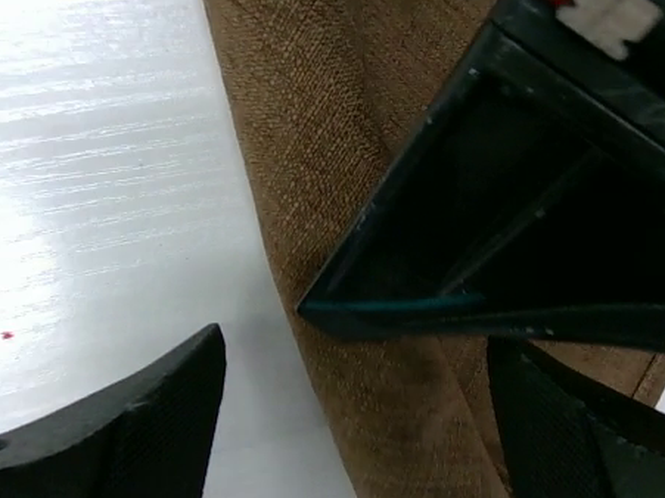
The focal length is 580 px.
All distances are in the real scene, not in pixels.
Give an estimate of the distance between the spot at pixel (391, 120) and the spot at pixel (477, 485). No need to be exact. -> about 0.11 m
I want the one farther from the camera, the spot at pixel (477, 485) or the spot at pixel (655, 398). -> the spot at pixel (655, 398)
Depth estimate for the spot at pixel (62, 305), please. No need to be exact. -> about 0.14 m
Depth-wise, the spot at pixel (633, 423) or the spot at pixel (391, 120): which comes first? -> the spot at pixel (633, 423)
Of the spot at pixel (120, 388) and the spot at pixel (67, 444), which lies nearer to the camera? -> the spot at pixel (67, 444)
